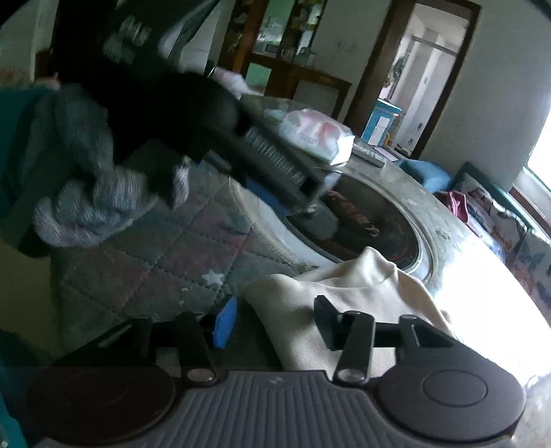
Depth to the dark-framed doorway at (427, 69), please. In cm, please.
280.0
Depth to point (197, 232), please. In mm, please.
223
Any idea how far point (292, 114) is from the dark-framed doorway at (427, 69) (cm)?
412.0
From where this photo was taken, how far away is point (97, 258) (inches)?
6.6
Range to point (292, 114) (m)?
0.423
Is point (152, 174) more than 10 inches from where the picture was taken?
No.
